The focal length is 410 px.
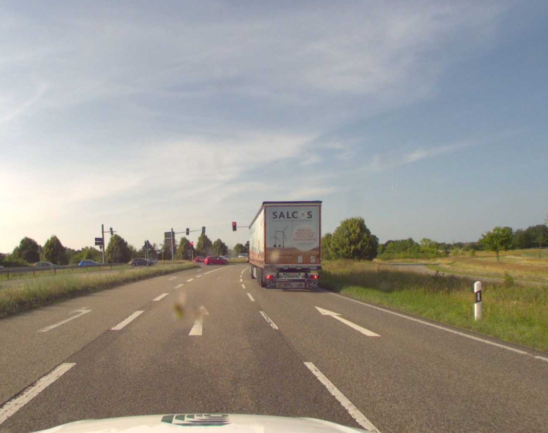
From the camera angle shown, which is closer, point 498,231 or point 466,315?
point 466,315

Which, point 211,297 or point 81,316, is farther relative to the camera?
point 211,297

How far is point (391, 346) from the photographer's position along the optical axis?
291 inches

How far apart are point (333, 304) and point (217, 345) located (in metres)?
7.45

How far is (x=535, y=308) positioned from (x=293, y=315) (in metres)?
7.42

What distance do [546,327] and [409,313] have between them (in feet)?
9.87

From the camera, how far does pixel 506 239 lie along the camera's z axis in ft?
157

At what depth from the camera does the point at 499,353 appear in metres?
7.25

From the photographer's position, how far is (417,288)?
65.8 feet

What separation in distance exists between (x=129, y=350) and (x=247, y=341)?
2.19 m

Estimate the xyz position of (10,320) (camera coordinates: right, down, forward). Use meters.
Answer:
(-6.64, 2.55, 9.12)

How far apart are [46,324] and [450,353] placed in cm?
816

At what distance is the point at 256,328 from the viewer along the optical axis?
888 cm

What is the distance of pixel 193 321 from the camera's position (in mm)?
9512

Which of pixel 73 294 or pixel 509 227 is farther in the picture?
pixel 509 227

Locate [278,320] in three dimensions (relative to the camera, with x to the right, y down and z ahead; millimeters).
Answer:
(60, 2486, 9948)

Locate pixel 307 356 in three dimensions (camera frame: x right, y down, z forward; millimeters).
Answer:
(467, 2098, 6281)

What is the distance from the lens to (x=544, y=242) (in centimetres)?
6520

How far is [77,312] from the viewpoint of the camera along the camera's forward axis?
1058 centimetres

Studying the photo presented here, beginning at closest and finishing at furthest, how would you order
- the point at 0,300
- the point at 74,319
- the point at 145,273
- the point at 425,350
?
the point at 425,350
the point at 74,319
the point at 0,300
the point at 145,273

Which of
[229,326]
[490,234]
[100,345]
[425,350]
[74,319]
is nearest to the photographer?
[100,345]

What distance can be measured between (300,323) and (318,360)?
3460 mm

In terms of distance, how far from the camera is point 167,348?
6625 mm
